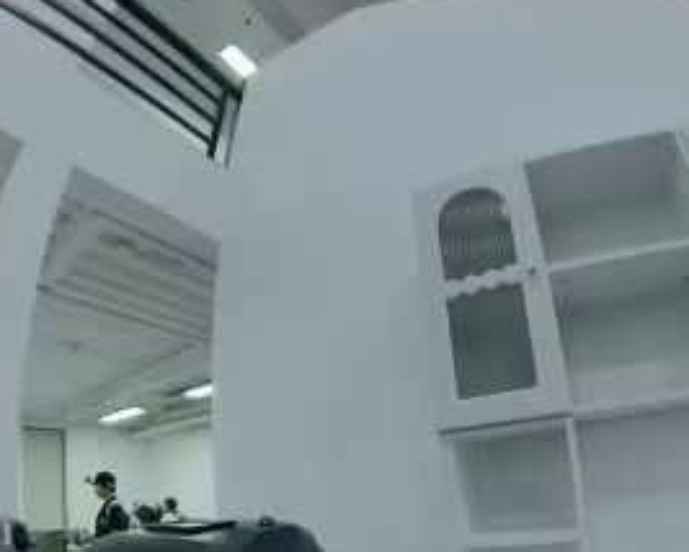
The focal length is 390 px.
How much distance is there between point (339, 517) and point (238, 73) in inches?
119.71

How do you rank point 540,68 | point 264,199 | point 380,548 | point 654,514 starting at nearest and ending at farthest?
point 654,514 < point 380,548 < point 540,68 < point 264,199

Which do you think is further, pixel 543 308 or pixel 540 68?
pixel 540 68

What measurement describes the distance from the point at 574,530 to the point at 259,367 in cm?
135.3

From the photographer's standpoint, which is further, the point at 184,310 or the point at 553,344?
the point at 184,310

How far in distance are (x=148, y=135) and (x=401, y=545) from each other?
210.6 cm

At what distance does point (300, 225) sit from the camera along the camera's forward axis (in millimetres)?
1827

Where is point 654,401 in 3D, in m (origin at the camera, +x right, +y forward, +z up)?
(0.610, 0.594, -0.214)

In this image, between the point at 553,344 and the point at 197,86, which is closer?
the point at 553,344

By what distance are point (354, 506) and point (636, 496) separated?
2.880ft

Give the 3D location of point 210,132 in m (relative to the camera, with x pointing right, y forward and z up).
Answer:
(-0.888, 2.708, 0.961)

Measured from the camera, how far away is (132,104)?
1917mm

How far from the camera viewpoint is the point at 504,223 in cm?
94.2

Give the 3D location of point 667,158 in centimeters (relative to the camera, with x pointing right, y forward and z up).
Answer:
(83.1, 87.3, 38.4)

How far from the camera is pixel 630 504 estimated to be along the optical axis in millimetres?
690

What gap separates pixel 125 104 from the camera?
187.9cm

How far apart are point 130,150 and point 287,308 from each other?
106.3 centimetres

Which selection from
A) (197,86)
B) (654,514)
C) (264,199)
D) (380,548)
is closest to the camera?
(654,514)

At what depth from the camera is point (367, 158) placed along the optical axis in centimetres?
173.8

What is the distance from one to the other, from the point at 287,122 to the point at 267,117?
0.250 m

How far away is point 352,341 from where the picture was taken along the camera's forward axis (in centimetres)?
140.6

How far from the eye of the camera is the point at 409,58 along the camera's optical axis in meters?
1.909

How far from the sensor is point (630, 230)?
0.980 m
